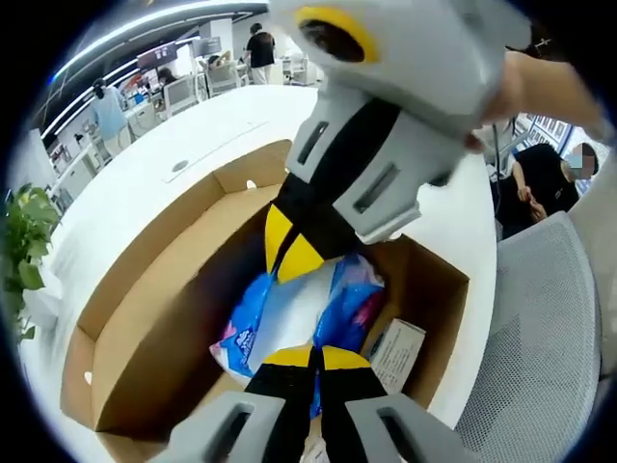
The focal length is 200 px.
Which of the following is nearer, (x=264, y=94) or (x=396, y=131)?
(x=396, y=131)

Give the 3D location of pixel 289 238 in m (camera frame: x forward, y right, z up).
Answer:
(0.116, -0.016, 0.007)

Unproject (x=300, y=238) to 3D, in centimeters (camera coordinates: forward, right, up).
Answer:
(10.7, -0.9, 0.7)

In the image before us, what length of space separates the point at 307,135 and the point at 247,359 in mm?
136

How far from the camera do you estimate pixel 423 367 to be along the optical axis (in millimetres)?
105

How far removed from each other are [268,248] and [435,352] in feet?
0.419

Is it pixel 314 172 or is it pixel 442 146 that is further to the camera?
pixel 314 172

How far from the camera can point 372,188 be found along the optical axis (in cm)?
8.5

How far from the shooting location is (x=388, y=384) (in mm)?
99

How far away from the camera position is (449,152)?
0.197ft

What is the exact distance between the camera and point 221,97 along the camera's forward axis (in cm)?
65.1

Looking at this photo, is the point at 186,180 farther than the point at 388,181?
Yes

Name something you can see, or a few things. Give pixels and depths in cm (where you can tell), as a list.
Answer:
- table (145, 183)
- crumpled blue-and-white soft pack (289, 309): 12.6 cm
- grey mesh chair (540, 347)
- open cardboard shoe box (145, 318)
- flat white carton (400, 352): 11.1 cm

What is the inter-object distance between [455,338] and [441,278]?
0.049 meters

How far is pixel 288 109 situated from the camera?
487 millimetres

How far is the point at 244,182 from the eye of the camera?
0.207m

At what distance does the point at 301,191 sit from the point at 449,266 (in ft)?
0.357

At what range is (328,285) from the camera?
13.4 cm
